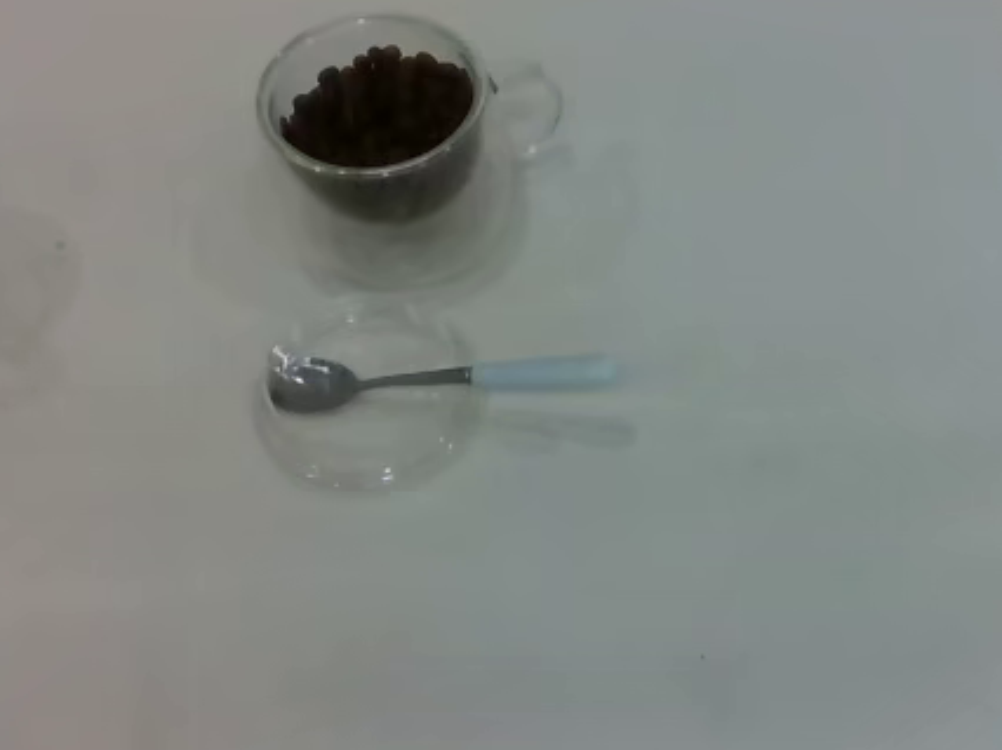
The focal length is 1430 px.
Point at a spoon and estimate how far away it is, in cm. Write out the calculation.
Pixel: (306, 384)
Edge pixels: (269, 383), (610, 385)
Size in pixels = √((610 - 269)² + (385 - 383)²) = 341 px
True size ≈ 13.3 cm
Depth = focal length × true size / size in pixels = 1430 × 13.3 / 341 = 55.8 cm
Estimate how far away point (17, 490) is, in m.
0.55
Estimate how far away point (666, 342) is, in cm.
57.8
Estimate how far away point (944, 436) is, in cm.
55.2
